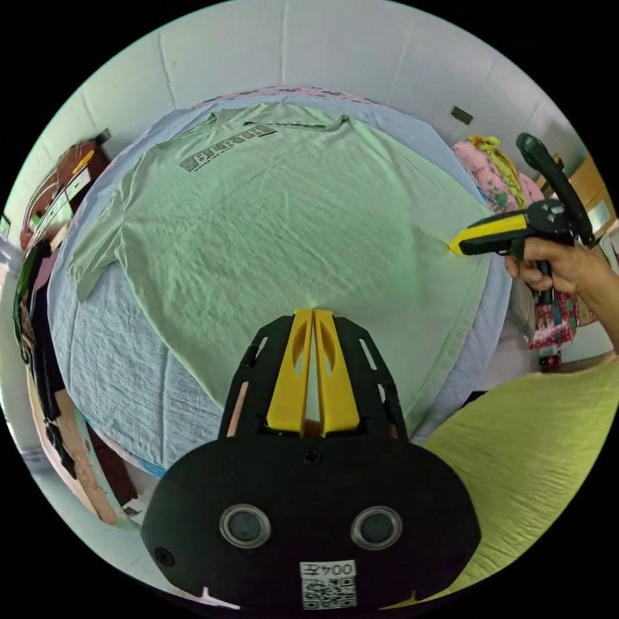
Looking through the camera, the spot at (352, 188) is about 26.0 centimetres away.
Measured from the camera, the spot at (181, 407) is 17.2 centimetres away.
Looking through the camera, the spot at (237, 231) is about 22.7 centimetres away.
